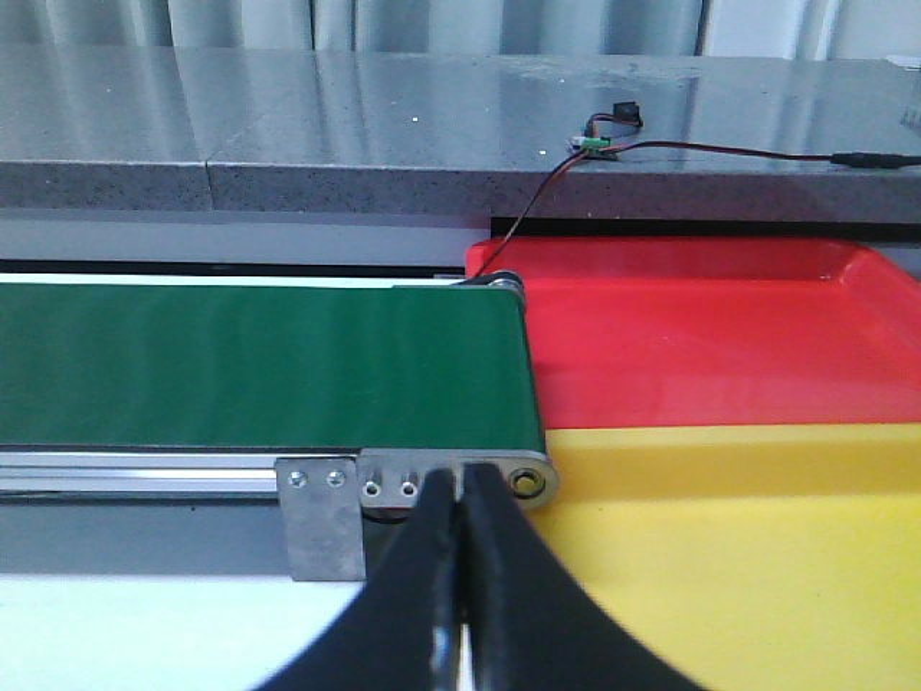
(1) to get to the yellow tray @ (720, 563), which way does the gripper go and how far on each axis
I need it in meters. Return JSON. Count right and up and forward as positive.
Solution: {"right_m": 0.115, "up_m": -0.142, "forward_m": 0.169}
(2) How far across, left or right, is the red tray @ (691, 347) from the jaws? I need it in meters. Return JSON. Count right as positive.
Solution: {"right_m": 0.159}
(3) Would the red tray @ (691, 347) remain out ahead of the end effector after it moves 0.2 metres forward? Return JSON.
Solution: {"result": true}
